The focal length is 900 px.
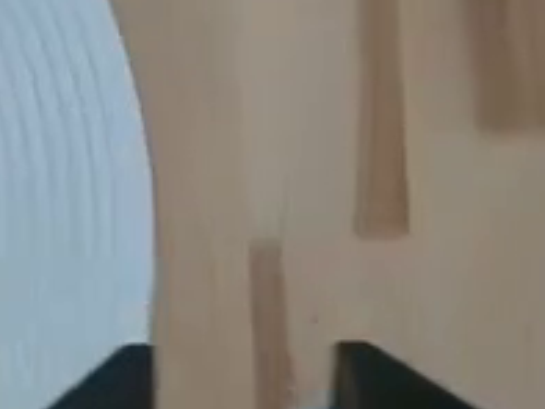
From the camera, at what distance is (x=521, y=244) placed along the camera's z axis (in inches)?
9.91

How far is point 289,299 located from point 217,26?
78 mm

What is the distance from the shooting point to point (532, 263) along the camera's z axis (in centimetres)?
25.2

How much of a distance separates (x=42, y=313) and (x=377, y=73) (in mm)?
113

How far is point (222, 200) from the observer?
0.247 meters

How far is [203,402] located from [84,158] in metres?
0.074

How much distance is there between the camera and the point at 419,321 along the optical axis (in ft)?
0.818

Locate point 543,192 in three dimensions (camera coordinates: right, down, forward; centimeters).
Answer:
(7.2, -0.3, 25.3)

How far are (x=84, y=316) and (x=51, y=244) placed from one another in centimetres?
2.2

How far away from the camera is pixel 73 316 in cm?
24.1

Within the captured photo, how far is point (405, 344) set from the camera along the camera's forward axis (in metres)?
0.249

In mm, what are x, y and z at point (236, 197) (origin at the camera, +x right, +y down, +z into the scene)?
(-11, -2, 247)

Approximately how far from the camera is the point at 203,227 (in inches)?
9.69

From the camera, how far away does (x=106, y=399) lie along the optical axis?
86mm

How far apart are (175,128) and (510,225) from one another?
0.095 m

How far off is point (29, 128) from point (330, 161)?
0.273ft

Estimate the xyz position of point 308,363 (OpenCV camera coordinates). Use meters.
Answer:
(0.009, 0.044, 0.247)

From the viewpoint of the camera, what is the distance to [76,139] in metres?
0.243
